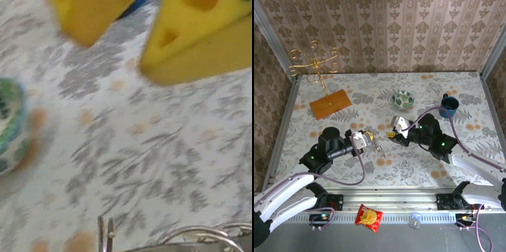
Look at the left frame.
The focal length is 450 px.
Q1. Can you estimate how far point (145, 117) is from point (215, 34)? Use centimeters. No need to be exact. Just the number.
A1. 31

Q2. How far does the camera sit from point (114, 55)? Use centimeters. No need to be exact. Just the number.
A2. 50

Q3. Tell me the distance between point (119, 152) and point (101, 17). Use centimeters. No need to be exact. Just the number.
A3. 26

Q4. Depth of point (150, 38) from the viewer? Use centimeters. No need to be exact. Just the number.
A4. 12

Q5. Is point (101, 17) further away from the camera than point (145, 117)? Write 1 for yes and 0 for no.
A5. 0

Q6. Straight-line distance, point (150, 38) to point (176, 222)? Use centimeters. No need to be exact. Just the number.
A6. 24

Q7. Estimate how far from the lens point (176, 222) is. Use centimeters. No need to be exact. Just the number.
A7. 34

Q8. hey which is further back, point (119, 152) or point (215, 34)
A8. point (119, 152)

